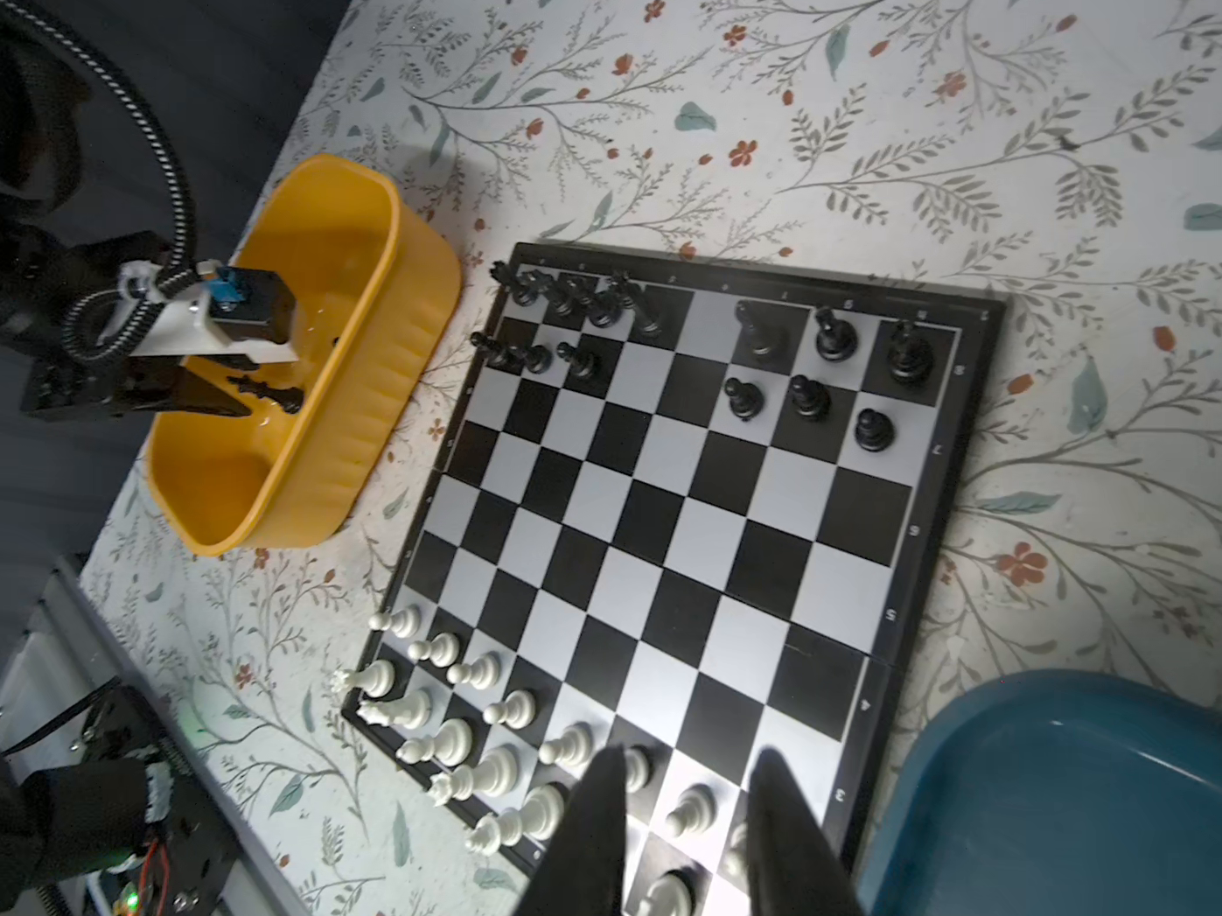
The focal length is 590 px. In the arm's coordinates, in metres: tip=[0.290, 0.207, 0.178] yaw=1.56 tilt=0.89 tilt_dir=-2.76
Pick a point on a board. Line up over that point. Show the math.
Board: pixel (680, 559)
Going straight down, the gripper lands at: (851, 713)
Error right in the image ≈ -0.071 m
Error up in the image ≈ 0.059 m
Image right, in the arm's axes = (cos(yaw), sin(yaw)) = (cos(1.56), sin(1.56)) = (0.011, 1.000)
Image up, in the arm's axes = (-sin(yaw), cos(yaw)) = (-1.000, 0.011)
Move = error right × image right + error up × image up = -0.071 × (0.011, 1.000) + 0.059 × (-1.000, 0.011) = (-0.060, -0.070) m
Goal = tip + move = (0.290, 0.207) + (-0.060, -0.070) = (0.230, 0.137) m
Length of the move = √((-0.060)² + (-0.070)²) = 0.092 m
Lined up already (within 0.02 m)? 0.092 ≥ 0.02, so no
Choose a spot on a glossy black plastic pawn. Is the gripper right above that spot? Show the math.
Glossy black plastic pawn: pixel (808, 395)
Going straight down, the gripper lands at: (851, 713)
Error right in the image ≈ -0.003 m
Error up in the image ≈ 0.115 m
Image right, in the arm's axes = (cos(yaw), sin(yaw)) = (cos(1.56), sin(1.56)) = (0.011, 1.000)
Image up, in the arm's axes = (-sin(yaw), cos(yaw)) = (-1.000, 0.011)
Move = error right × image right + error up × image up = -0.003 × (0.011, 1.000) + 0.115 × (-1.000, 0.011) = (-0.115, -0.002) m
Goal = tip + move = (0.290, 0.207) + (-0.115, -0.002) = (0.175, 0.205) m
Length of the move = √((-0.115)² + (-0.002)²) = 0.115 m
Lined up (within 0.02 m)? 0.115 ≥ 0.02, so no
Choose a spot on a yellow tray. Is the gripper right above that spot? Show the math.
Yellow tray: pixel (225, 505)
Going straight down, the gripper lands at: (851, 713)
Error right in the image ≈ -0.408 m
Error up in the image ≈ 0.115 m
Image right, in the arm's axes = (cos(yaw), sin(yaw)) = (cos(1.56), sin(1.56)) = (0.011, 1.000)
Image up, in the arm's axes = (-sin(yaw), cos(yaw)) = (-1.000, 0.011)
Move = error right × image right + error up × image up = -0.408 × (0.011, 1.000) + 0.115 × (-1.000, 0.011) = (-0.119, -0.407) m
Goal = tip + move = (0.290, 0.207) + (-0.119, -0.407) = (0.171, -0.200) m
Length of the move = √((-0.119)² + (-0.407)²) = 0.424 m
Lined up (within 0.02 m)? 0.424 ≥ 0.02, so no
